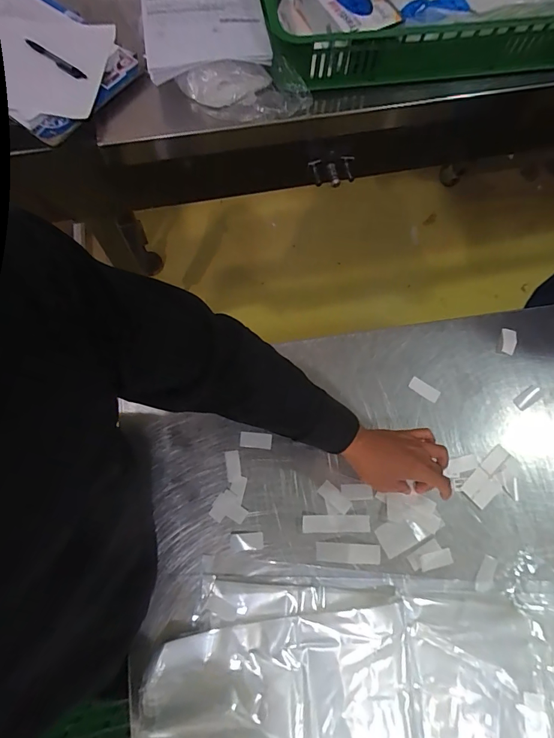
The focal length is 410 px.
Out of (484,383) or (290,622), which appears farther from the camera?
(484,383)

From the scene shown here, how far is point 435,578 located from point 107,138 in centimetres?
82.2

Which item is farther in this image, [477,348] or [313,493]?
[477,348]

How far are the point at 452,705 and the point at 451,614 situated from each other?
0.094 meters

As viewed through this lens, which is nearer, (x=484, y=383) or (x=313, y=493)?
(x=313, y=493)

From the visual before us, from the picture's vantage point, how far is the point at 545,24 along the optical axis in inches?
26.67

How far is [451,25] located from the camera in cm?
64.7

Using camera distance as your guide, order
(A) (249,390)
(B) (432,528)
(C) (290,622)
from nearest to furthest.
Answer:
1. (A) (249,390)
2. (C) (290,622)
3. (B) (432,528)

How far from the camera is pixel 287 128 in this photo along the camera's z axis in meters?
0.732

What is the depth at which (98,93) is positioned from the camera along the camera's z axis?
663 mm

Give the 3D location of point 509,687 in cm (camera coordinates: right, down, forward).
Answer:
(26.9, 36.9, 47.5)

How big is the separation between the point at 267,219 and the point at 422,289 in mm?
707

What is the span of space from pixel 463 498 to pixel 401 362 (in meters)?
0.210

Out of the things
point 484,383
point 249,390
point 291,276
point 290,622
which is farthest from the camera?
point 291,276

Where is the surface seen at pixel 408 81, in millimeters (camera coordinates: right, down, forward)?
(228, -499, 711)

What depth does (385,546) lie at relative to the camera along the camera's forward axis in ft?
1.807

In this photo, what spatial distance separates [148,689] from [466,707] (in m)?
0.369

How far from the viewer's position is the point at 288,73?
672mm

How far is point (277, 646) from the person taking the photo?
49.6 centimetres

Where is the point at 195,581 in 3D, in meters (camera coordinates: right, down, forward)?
(-0.105, 0.272, 0.526)

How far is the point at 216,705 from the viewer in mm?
470

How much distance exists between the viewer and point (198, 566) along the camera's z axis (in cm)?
53.1

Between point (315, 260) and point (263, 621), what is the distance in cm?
136.0
